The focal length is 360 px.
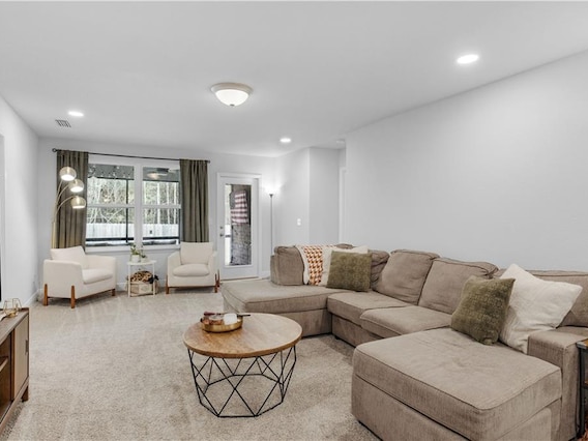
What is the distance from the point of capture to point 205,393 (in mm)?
2515

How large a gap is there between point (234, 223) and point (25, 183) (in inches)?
137

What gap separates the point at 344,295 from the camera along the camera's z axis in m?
3.70

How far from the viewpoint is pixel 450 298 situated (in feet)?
9.97

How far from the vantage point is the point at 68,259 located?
533 cm

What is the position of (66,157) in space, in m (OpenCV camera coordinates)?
(-3.60, -0.99, 5.65)

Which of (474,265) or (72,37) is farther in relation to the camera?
(474,265)

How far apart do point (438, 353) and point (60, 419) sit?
233cm

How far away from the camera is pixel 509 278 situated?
2.37 metres

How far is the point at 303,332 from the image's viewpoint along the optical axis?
3.63m

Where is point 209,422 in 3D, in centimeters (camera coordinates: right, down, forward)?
(-52, 123, 219)

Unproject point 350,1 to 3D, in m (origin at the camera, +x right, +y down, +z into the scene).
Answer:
(0.32, -1.24, 2.05)

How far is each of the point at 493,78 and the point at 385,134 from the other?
4.68 feet

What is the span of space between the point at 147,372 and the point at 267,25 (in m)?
2.73

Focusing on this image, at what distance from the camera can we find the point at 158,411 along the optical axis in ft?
7.59

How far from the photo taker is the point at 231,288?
13.0 ft

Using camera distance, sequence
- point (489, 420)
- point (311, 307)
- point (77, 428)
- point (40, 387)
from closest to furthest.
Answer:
point (489, 420) < point (77, 428) < point (40, 387) < point (311, 307)

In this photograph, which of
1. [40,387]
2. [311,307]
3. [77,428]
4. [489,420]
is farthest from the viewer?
[311,307]

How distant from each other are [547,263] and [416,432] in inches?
74.0

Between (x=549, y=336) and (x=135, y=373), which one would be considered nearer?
(x=549, y=336)

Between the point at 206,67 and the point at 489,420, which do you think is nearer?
the point at 489,420

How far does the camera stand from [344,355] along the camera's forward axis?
3.28m

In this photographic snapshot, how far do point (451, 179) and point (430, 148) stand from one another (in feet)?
1.46
